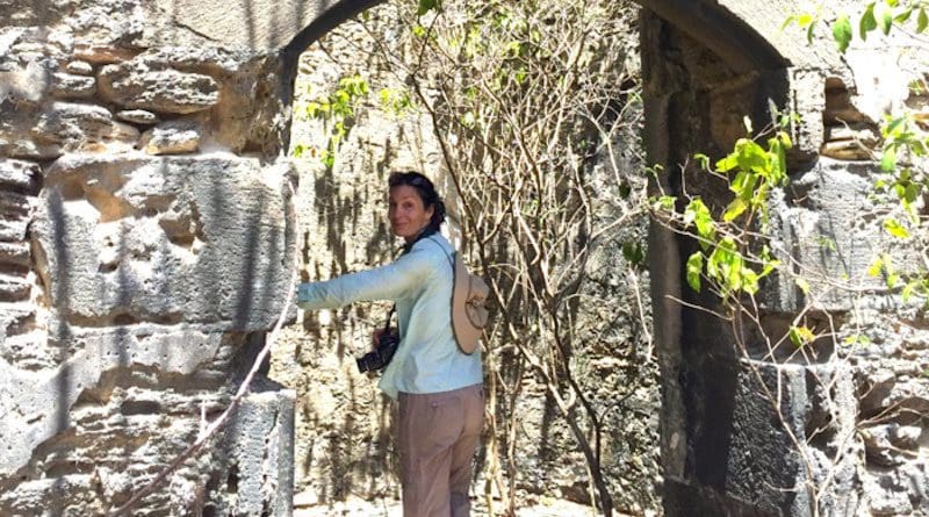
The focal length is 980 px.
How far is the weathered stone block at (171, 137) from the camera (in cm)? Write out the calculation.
Edges: (141, 139), (201, 137)
True span ≈ 14.1 cm
Span in the image = √((201 − 141)² + (139 − 137)²) = 60 px
Depth = focal length × true span / span in the image = 980 × 14.1 / 60 = 230.3 cm
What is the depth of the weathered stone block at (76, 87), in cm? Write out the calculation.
Edges: (50, 84), (96, 88)
True span ≈ 10.3 cm
Span in the image = √((96 − 50)² + (88 − 84)²) = 46 px
Depth = focal length × true span / span in the image = 980 × 10.3 / 46 = 219.4 cm
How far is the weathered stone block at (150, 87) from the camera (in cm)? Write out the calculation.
Edges: (97, 81), (220, 97)
True span ≈ 28.4 cm
Span in the image = √((220 − 97)² + (97 − 81)²) = 124 px
Depth = focal length × true span / span in the image = 980 × 28.4 / 124 = 224.5 cm
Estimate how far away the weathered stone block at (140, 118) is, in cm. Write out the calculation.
Edges: (115, 114), (160, 119)
True span ≈ 10.3 cm
Span in the image = √((160 − 115)² + (119 − 114)²) = 45 px
Depth = focal length × true span / span in the image = 980 × 10.3 / 45 = 224.3 cm
